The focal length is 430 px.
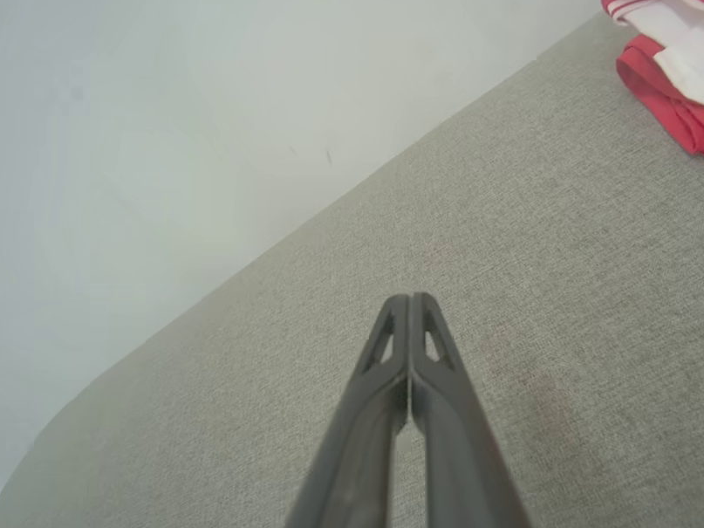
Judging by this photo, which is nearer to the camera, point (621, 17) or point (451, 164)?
point (621, 17)

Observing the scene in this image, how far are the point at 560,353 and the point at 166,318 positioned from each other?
2.427ft

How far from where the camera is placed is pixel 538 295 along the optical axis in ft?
0.588

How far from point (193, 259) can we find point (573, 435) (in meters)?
0.673

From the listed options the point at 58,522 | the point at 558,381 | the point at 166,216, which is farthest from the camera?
the point at 166,216

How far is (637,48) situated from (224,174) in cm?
54.6

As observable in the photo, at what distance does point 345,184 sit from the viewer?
637 millimetres

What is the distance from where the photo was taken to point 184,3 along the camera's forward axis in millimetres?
546

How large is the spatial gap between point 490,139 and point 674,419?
0.241 metres

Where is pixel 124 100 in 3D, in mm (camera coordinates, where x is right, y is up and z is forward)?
(-285, 207, 608)

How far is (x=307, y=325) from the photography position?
0.294 metres

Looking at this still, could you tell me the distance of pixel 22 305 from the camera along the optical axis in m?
0.783

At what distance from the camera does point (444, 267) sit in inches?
9.30

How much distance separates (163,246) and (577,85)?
623mm

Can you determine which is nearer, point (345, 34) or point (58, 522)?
point (58, 522)

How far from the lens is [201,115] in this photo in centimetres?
60.8

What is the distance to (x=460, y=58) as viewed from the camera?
0.543 metres

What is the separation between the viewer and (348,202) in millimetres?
427

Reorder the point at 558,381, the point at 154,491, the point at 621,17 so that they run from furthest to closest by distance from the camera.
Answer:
the point at 154,491, the point at 621,17, the point at 558,381

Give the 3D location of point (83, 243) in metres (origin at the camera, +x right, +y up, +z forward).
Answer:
(-0.400, 0.030, 0.717)

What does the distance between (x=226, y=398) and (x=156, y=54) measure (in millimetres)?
467

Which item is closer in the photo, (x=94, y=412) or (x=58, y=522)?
(x=58, y=522)

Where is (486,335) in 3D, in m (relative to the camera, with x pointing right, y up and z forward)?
(0.061, -0.032, 0.185)
